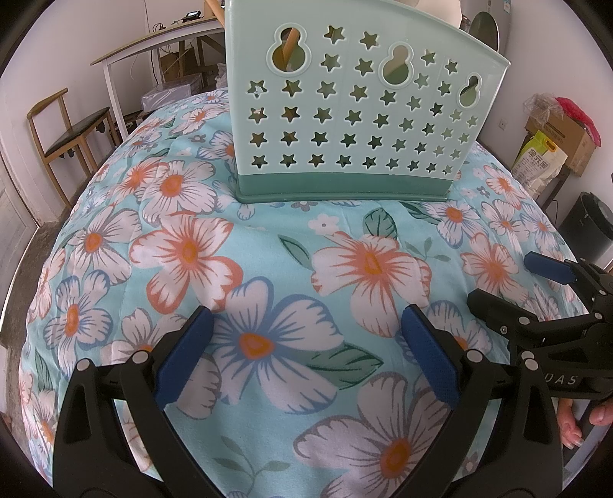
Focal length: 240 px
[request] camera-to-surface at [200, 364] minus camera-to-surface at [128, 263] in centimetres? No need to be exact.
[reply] That's about -2 centimetres.
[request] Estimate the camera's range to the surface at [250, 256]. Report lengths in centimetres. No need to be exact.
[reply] 12 centimetres from the camera.
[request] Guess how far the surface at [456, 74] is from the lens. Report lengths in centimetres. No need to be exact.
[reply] Looks like 9 centimetres.
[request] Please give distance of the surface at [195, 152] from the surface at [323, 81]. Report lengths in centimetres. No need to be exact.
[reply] The distance is about 13 centimetres.
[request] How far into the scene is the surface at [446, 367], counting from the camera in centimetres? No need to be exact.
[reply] About 6 centimetres from the camera.
